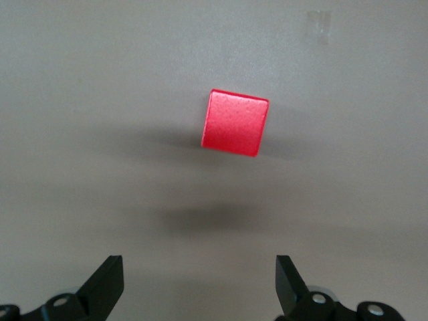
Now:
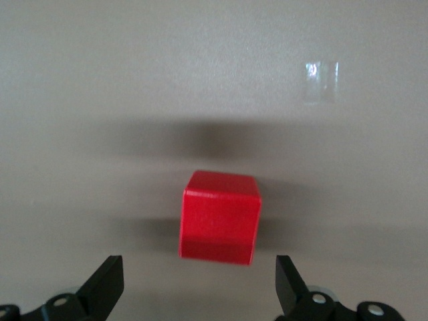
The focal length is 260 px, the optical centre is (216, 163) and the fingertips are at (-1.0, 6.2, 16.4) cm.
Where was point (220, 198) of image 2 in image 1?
[238, 99]
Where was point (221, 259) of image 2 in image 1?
[233, 151]
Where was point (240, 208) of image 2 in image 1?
[252, 109]
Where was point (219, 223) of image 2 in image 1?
[235, 119]
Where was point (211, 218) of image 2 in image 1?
[229, 115]
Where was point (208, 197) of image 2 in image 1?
[228, 97]
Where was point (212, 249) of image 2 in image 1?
[228, 141]
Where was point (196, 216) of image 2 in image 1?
[218, 113]
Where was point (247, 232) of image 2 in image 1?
[256, 128]
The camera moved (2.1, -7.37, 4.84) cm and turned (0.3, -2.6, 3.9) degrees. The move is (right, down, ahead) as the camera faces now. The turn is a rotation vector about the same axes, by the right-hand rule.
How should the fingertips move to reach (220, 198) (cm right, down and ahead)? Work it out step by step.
In image 1: (238, 99)
Lens distortion: small
With the camera's turn undone = (238, 99) rotated by (-0.3, 2.6, -3.9) degrees = (246, 98)
Parallax in y = 98 - 198 = -100 px
Pixels from centre = 98 - 163 = -65 px
Depth = (focal length * move down - pixels from centre * move ahead) / parallax = (260 * (-7.37) - (-65) * 4.84) / (-100) = (-1916.2 - (-314.6)) / (-100) = -1601.6 / (-100) = 16.0 cm
Right of the camera = (x - centre x) * depth / focal length = (220 - 216) * 16.0 / 260 = 0.2 cm
Down from the camera = (y - centre y) * depth / focal length = (198 - 163) * 16.0 / 260 = 2.2 cm
From the fingertips = (right, down, depth) - fingertips = (0.2, 2.2, 16.0) - (-1.0, 6.2, 16.4) = (1.2, -4.0, -0.4) cm
Between the fingers? no
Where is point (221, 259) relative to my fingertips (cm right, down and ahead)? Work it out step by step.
In image 1: (233, 151)
Lens distortion: small
With the camera's turn undone = (233, 151) rotated by (-0.3, 2.6, -3.9) degrees = (244, 151)
Parallax in y = 151 - 259 = -108 px
Pixels from centre = 151 - 163 = -12 px
Depth = (focal length * move down - pixels from centre * move ahead) / parallax = (260 * (-7.37) - (-12) * 4.84) / (-108) = (-1916.2 - (-58.08)) / (-108) = -1858.12 / (-108) = 17.2 cm
Right of the camera = (x - centre x) * depth / focal length = (221 - 216) * 17.2 / 260 = 0.3 cm
Down from the camera = (y - centre y) * depth / focal length = (259 - 163) * 17.2 / 260 = 6.4 cm
From the fingertips = (right, down, depth) - fingertips = (0.3, 6.4, 17.2) - (-1.0, 6.2, 16.4) = (1.3, 0.2, 0.8) cm
Between the fingers? maybe
